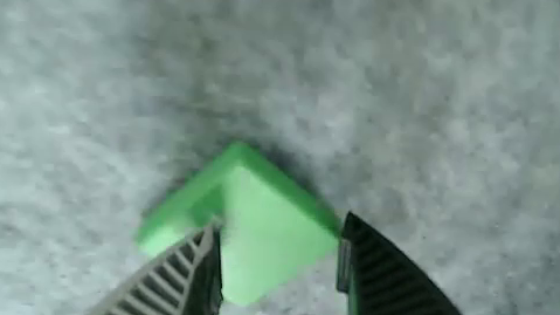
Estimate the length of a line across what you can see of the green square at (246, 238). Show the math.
True size ≈ 3.6 cm
Endpoints: (182, 187), (294, 276)
Apparent size = √((294 - 182)² + (276 - 187)²) = 143 px
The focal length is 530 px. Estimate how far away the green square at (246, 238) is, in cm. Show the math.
Distance = focal length × true size / apparent size = 530 × 3.6 / 143 = 13.3 cm
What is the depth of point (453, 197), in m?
0.14
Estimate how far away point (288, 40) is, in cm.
10.7
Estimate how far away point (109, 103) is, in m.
0.11
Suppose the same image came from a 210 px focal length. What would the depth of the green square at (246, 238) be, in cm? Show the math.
Distance = focal length × true size / apparent size = 210 × 3.6 / 143 = 5.3 cm
